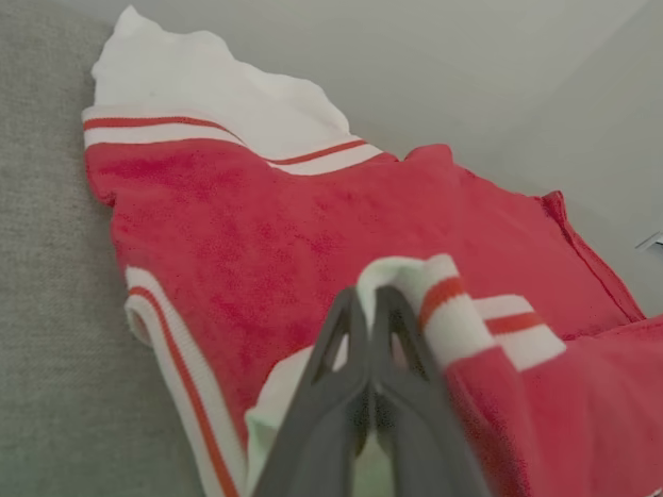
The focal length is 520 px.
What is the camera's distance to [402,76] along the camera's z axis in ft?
1.783

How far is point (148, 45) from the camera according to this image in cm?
26.7

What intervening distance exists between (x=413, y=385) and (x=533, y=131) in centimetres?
70.1

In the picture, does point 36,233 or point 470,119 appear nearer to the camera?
point 36,233

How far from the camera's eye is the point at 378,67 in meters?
0.524

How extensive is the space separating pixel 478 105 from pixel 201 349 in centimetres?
54.6

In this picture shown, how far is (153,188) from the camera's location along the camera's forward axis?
0.643 ft

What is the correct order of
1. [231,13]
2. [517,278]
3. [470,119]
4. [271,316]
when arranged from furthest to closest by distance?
[470,119]
[231,13]
[517,278]
[271,316]

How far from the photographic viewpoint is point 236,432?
15.1 centimetres

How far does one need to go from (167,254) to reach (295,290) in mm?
44

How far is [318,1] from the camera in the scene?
44.7cm

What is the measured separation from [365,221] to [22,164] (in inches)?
5.31

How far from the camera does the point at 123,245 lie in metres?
0.172

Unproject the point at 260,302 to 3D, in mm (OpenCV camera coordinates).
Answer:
(-23, 18, 179)

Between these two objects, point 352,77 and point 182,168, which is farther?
point 352,77

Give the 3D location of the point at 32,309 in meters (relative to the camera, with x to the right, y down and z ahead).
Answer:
(-0.083, 0.016, 0.153)

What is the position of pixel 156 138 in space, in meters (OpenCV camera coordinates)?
(-0.067, -0.043, 0.208)

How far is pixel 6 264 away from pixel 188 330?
54mm

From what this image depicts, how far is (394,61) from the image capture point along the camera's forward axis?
523 mm

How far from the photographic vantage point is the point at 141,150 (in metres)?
0.200

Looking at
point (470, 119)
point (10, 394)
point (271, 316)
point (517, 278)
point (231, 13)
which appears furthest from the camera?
point (470, 119)

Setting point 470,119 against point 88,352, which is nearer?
point 88,352

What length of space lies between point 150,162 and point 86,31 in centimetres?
11.0
